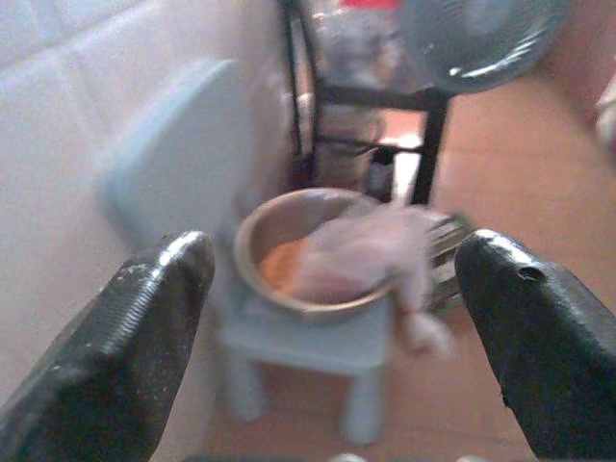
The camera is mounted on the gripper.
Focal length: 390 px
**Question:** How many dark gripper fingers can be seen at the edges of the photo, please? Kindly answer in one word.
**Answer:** Two

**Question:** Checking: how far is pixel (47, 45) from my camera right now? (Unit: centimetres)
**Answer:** roughly 32.7 cm

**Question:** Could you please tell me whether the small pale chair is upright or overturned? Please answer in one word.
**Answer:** Upright

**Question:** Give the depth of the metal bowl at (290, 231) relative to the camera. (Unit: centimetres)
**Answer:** roughly 77.4 cm

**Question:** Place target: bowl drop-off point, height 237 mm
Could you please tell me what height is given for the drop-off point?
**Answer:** The height given for the drop-off point is 237 mm.

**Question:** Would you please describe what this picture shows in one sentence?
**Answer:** A blurry view between two dark gripper fingers shows a metal bowl holding something orange and a pale plastic bag on a small light-coloured chair, beside a tiled wall on a reddish-brown floor.

